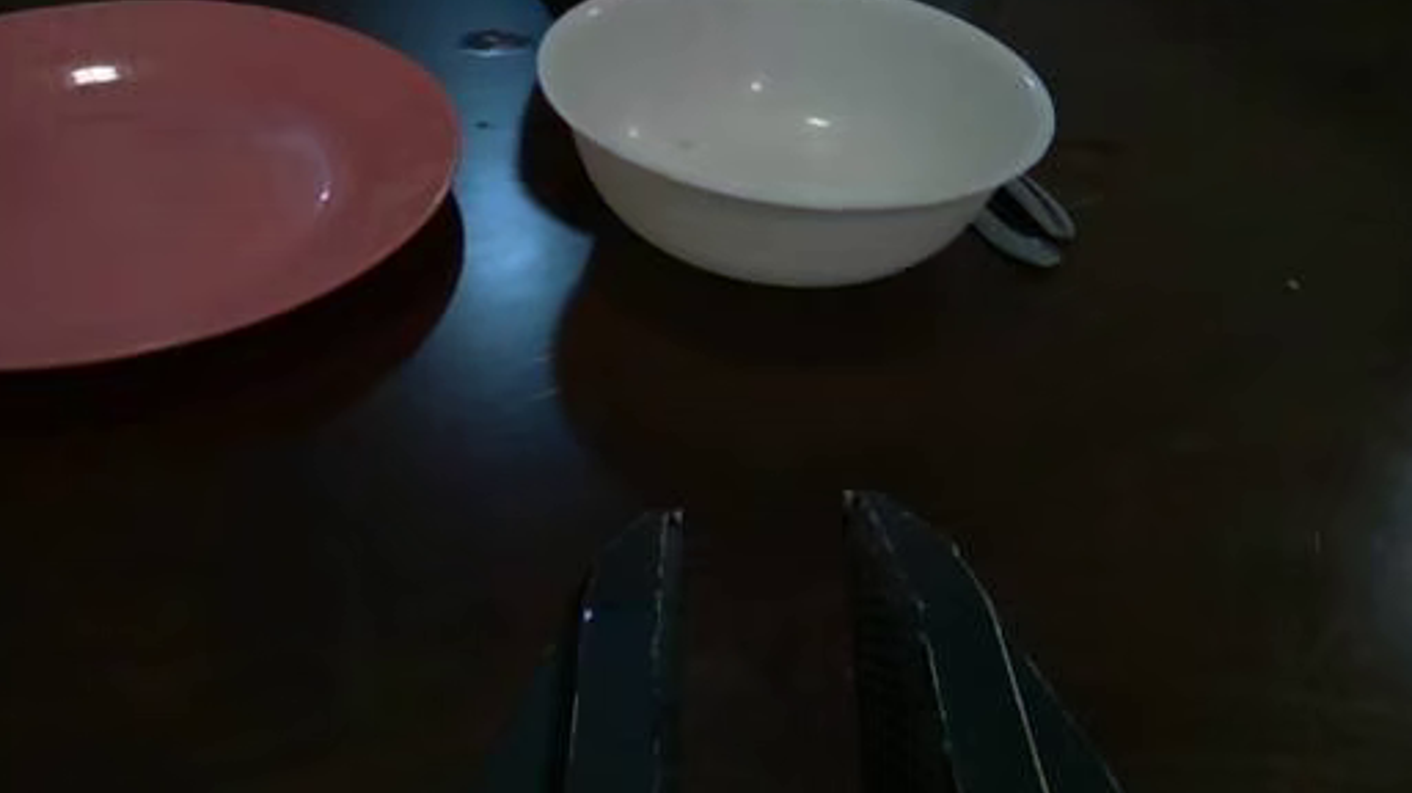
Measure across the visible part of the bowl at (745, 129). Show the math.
Real span ≈ 14.4 cm
Edges: (571, 129), (1052, 129)
Span in the image = 1052 - 571 = 481 px
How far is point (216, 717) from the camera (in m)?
0.22
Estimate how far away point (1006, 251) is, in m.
0.36
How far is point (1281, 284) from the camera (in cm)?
35.6
